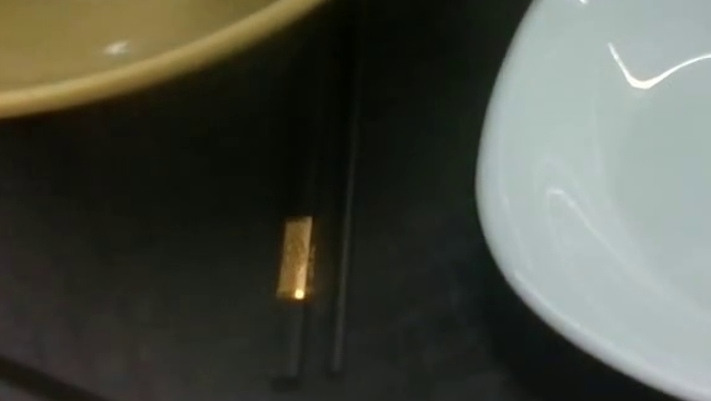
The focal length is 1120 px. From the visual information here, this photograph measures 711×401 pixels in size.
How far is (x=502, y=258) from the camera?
0.236 meters

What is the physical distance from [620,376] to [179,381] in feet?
0.329

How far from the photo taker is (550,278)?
236mm

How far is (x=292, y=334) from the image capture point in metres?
0.265

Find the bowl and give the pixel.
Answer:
(44,28)

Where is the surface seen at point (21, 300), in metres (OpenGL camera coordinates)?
(-0.077, -0.023, -0.283)

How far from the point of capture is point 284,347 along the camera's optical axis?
0.266 meters

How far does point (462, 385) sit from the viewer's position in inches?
9.99

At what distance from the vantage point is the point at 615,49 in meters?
0.265

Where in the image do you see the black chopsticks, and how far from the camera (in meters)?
(317,237), 0.274 meters

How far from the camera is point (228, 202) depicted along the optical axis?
282mm

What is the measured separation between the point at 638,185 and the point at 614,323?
0.042 m

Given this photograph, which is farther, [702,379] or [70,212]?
[70,212]

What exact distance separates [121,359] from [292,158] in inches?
2.39

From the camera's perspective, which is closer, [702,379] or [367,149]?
[702,379]

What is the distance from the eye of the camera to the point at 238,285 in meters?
0.274

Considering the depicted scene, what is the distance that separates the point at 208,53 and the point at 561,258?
3.51 inches

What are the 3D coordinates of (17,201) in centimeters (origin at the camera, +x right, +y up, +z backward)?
(-8.1, 0.0, -29.4)
